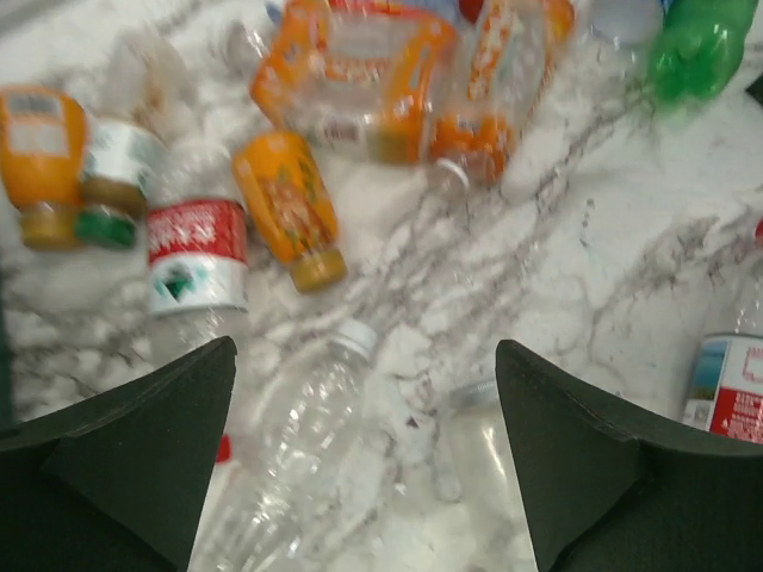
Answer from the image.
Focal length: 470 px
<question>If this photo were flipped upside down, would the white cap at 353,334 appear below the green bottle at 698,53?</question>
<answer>no</answer>
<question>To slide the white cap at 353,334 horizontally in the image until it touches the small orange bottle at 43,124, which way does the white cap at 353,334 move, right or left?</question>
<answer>left</answer>
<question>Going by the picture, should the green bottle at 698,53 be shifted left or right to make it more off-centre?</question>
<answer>right</answer>
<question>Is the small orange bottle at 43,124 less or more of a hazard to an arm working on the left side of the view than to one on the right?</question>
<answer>more</answer>
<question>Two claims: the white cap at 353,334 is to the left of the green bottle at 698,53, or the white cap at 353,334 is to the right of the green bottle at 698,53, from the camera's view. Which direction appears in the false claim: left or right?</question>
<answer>right</answer>
